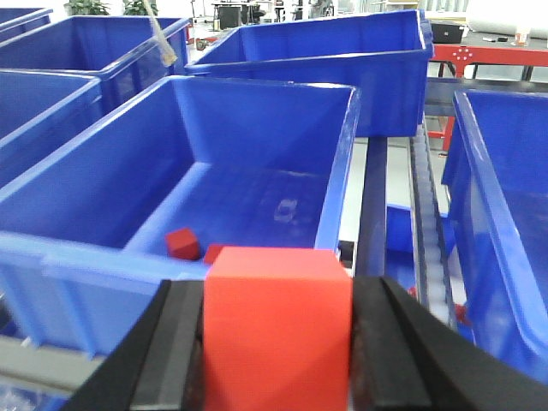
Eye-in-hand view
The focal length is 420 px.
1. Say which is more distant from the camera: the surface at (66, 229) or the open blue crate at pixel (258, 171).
the open blue crate at pixel (258, 171)
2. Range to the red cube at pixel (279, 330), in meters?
0.093 m
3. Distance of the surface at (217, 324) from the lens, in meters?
0.093 m
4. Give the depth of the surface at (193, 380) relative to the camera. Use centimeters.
8.1 cm
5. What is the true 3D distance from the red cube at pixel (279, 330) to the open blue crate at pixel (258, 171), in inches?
27.6 in
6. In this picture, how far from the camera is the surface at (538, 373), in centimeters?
29.7 cm
